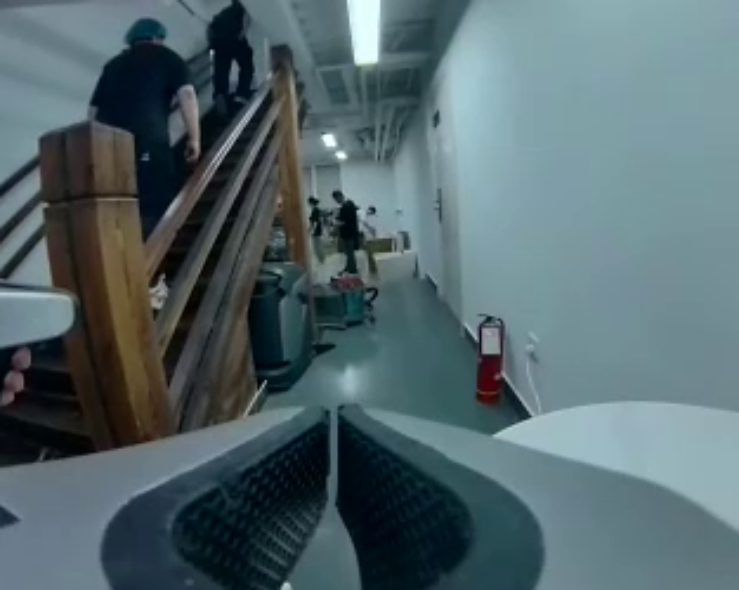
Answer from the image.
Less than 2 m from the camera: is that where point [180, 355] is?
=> Yes.
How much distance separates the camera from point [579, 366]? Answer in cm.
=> Estimated at 117.3 cm.
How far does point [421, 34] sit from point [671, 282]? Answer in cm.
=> Just about 308.3 cm.
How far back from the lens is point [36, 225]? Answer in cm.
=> That's 162.9 cm.
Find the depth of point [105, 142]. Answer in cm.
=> It's 58.8 cm away.
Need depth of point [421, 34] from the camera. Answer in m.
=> Point [421, 34] sits about 2.714 m away.
